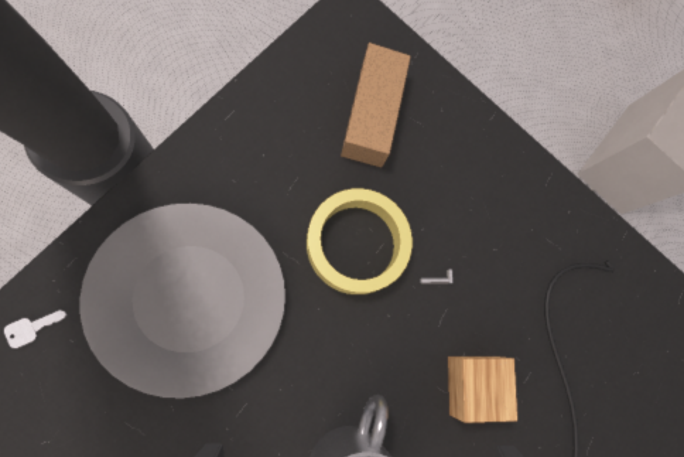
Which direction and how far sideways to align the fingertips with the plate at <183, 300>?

For the fingers to line up with the plate, the hand should shift 158 millimeters to the left.

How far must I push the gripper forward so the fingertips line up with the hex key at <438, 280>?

The along-axis distance from the fingertips to the hex key at <438, 280> works out to 308 millimeters.

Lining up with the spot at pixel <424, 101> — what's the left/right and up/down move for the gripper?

To aim the arm at the spot at pixel <424, 101>, jog it 69 millimeters to the right and 136 millimeters up.

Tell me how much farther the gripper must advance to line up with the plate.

The axial distance from the jaws to the plate is 261 millimeters.

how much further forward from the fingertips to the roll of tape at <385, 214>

To be level with the roll of tape, the gripper must still advance 314 millimeters.

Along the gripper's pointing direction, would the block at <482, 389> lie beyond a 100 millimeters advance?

Yes

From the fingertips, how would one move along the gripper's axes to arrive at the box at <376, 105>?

In the tool frame, the box at <376, 105> is offset from the fingertips by 16 millimeters to the right, 125 millimeters up and 333 millimeters forward.

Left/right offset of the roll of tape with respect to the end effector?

Measured left/right from the fingertips, the roll of tape sits 25 millimeters to the right.

